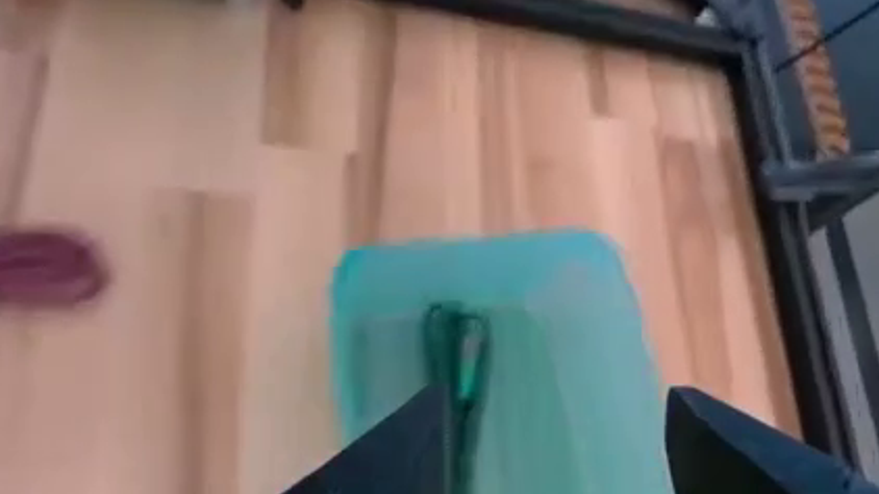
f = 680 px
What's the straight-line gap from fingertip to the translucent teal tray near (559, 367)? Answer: 233mm.
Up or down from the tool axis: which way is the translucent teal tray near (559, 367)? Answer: Down.
